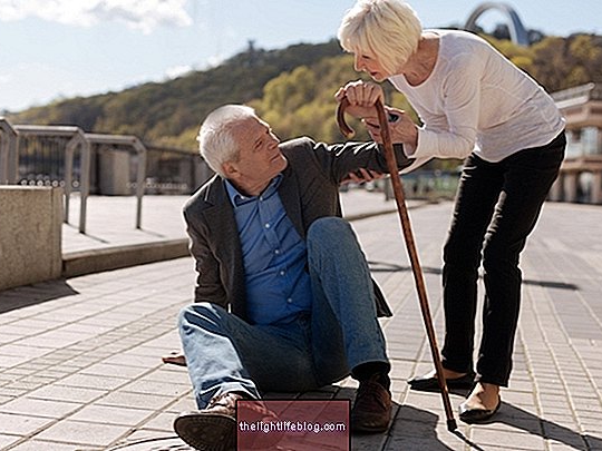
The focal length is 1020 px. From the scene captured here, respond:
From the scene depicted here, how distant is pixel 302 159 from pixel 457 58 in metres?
0.69

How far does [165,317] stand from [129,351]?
113 cm

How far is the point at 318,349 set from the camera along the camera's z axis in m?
3.80

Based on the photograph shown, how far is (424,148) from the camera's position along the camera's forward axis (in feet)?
11.6

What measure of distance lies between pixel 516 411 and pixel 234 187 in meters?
1.37

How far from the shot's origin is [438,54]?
3.63 m

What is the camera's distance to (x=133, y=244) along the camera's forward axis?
9.39 metres

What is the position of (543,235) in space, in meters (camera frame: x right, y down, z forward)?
(4.66, 0.19, 19.53)

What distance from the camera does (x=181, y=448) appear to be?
3.03 m

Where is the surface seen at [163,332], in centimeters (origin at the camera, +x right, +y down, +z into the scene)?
(-73, 57, 538)

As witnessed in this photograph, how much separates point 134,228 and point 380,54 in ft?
29.1

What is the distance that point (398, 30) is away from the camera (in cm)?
341

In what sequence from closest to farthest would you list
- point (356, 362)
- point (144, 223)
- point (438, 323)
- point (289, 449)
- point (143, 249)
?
point (289, 449), point (356, 362), point (438, 323), point (143, 249), point (144, 223)

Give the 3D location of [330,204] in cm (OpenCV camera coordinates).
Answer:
(11, -8, 384)

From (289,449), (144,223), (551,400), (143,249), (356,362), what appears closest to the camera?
(289,449)

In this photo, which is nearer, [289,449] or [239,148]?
[289,449]

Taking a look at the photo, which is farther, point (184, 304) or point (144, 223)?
point (144, 223)

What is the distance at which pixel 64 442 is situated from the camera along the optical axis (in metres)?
3.16

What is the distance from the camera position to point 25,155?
1531cm

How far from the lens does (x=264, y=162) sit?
3674mm

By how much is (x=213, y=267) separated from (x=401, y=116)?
93 centimetres

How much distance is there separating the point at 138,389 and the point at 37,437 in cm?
79

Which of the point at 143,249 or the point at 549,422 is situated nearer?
the point at 549,422
